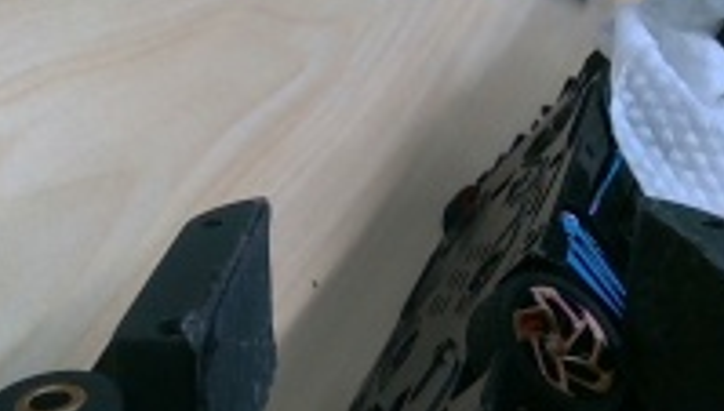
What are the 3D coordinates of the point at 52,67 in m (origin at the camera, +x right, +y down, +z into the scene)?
(-0.070, -0.031, 0.181)

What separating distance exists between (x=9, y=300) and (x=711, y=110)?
134 mm

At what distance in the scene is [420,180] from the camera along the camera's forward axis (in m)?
0.218

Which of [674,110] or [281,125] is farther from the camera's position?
[281,125]

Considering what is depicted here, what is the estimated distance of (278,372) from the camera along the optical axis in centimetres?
15.9

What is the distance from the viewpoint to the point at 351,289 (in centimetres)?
18.1

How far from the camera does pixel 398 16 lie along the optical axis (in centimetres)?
26.6

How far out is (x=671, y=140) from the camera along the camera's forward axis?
5.81 inches

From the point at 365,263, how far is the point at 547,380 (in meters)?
0.109

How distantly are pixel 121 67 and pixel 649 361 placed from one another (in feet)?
0.476

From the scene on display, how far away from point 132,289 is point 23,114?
47mm

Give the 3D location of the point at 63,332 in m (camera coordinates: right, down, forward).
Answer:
(-0.053, 0.023, 0.143)

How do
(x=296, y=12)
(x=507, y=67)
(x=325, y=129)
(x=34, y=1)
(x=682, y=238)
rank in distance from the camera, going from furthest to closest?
(x=507, y=67) > (x=296, y=12) > (x=325, y=129) > (x=34, y=1) > (x=682, y=238)

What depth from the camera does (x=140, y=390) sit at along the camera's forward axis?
0.241ft

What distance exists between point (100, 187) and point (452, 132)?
0.366ft

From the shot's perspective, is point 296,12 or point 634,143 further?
point 296,12

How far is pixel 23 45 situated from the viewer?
0.181 metres

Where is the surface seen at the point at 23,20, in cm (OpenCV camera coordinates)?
(-7.8, -4.3, 18.5)

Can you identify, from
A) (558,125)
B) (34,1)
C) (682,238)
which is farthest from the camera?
(34,1)

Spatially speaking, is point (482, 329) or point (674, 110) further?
point (674, 110)

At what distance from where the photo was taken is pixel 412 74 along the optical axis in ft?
0.817

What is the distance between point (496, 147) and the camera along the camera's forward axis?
246 millimetres

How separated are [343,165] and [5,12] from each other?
3.46 inches
